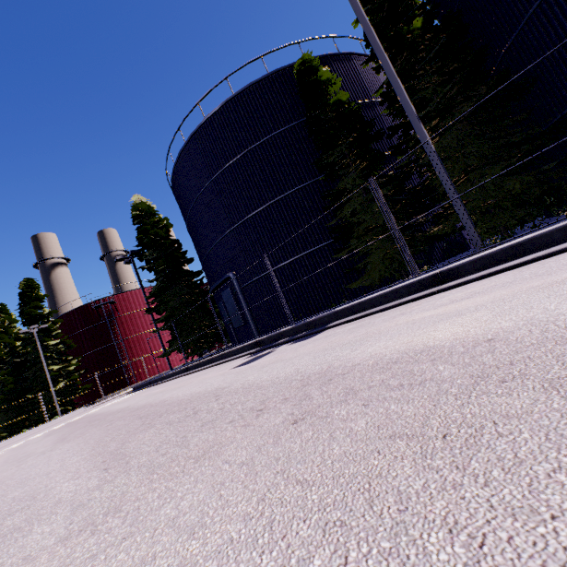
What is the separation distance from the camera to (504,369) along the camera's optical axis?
3.85ft

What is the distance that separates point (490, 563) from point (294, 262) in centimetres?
1418

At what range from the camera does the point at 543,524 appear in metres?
0.54

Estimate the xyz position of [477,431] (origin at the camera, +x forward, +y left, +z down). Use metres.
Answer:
(0.87, -0.56, 0.43)

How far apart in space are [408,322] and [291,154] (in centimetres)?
1356

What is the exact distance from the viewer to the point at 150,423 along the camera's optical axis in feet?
11.1

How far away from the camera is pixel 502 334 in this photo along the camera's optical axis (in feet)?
5.16

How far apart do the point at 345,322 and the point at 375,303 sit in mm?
644

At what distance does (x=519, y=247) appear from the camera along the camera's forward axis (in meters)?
3.84

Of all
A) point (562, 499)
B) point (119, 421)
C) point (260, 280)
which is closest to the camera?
point (562, 499)

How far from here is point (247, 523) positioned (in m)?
0.88

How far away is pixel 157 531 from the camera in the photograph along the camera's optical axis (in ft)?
3.39

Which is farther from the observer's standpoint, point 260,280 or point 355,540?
point 260,280

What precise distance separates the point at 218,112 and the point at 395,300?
50.3 feet

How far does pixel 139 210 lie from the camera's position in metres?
24.0

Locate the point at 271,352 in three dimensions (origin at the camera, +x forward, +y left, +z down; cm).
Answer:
(590, 24, 137)

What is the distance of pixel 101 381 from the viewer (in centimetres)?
3720

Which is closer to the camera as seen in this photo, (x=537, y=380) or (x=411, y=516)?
(x=411, y=516)

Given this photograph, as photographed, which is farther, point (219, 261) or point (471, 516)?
point (219, 261)

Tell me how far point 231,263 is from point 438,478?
16.4 metres

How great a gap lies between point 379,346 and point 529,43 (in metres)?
12.9

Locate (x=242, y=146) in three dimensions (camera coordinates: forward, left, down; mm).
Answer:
(15376, 2135, -7211)

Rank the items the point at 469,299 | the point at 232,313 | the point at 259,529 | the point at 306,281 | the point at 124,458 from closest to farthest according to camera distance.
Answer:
the point at 259,529
the point at 124,458
the point at 469,299
the point at 306,281
the point at 232,313
